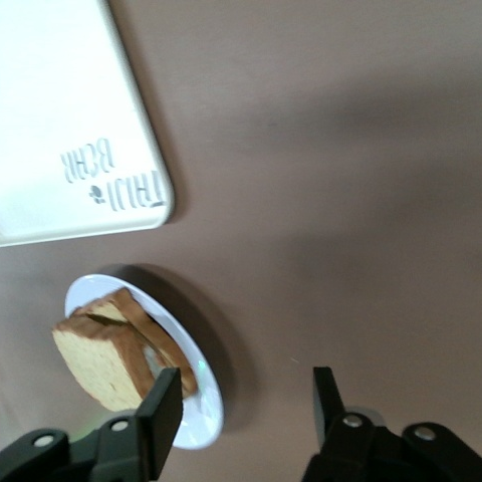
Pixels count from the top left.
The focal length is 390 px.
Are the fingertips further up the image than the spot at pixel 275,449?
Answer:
yep
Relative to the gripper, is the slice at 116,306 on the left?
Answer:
yep
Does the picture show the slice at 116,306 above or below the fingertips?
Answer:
above
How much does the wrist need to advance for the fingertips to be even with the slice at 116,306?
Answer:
18.5 cm
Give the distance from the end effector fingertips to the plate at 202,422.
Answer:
27.1 cm
